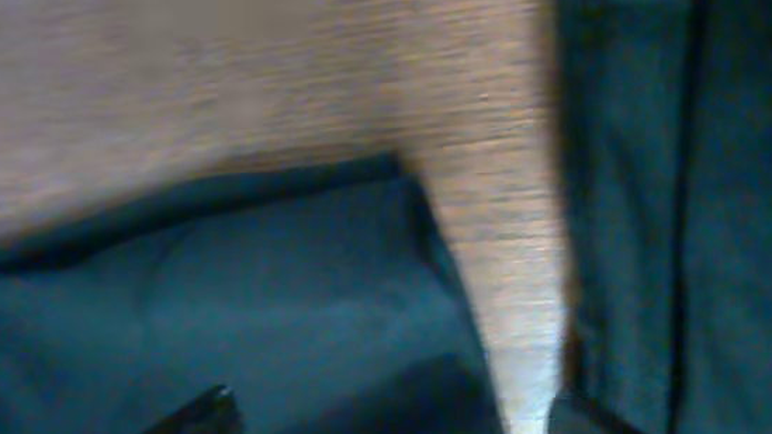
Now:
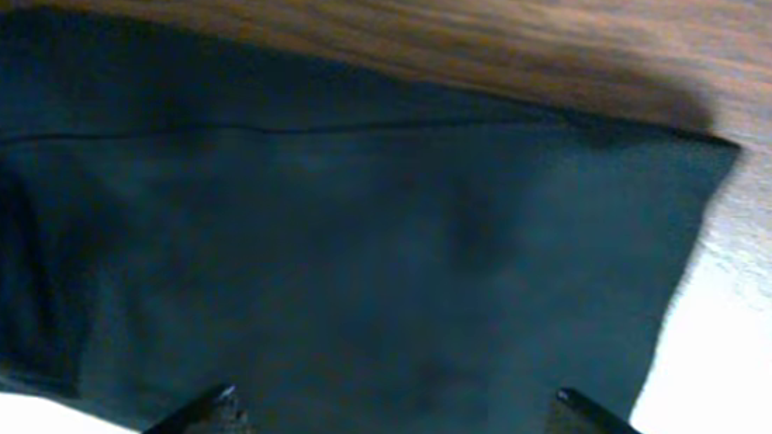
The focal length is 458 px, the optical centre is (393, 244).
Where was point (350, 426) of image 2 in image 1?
out of view
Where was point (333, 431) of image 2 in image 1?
out of view
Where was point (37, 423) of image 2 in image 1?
out of view
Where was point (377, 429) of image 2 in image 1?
out of view
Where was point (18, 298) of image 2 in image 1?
out of view
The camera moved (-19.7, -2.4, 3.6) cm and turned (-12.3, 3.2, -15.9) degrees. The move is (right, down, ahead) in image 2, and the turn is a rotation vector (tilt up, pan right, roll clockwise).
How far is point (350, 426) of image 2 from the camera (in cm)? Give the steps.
Same point in image 1: out of view, so can't triangulate
Depth ≈ 19.5 cm
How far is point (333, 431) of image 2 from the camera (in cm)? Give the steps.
Same point in image 1: out of view, so can't triangulate
Depth ≈ 19.8 cm
